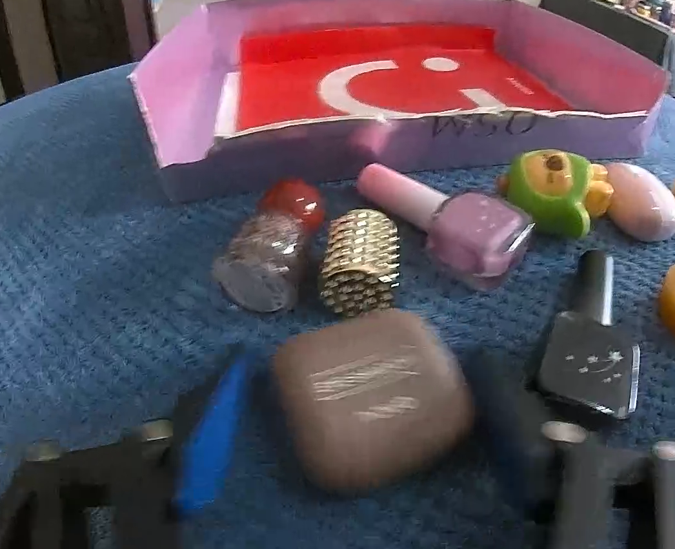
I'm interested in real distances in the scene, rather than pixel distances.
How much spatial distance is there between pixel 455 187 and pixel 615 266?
0.09 meters

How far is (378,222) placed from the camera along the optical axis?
139mm

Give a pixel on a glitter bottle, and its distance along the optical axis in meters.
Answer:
[269, 258], 0.126 meters

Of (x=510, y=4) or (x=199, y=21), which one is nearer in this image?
(x=199, y=21)

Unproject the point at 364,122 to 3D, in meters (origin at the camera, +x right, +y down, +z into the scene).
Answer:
(0.011, -0.063, 0.157)

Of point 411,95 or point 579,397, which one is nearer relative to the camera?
point 579,397

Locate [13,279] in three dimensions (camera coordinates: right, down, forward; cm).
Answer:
(-16.4, 0.6, 15.2)

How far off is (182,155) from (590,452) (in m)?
0.23

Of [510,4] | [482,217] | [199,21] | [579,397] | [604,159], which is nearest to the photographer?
[579,397]

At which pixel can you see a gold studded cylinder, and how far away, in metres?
[359,264], 0.124 metres

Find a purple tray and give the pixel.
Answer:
(185, 122)

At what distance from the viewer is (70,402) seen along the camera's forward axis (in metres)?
0.11

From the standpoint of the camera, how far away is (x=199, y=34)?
0.871 feet

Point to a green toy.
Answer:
(550, 190)

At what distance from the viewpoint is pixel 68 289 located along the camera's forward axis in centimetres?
14.8

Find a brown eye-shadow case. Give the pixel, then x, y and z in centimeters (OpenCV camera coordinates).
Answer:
(372, 406), at (0.9, 3.3, 9.6)

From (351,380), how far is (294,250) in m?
0.05

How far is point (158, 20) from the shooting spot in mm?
1078

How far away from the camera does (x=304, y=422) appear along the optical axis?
95 millimetres

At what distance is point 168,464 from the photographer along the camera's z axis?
6.9 centimetres

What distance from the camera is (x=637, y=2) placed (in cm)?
101.8

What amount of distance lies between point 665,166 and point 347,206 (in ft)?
0.80
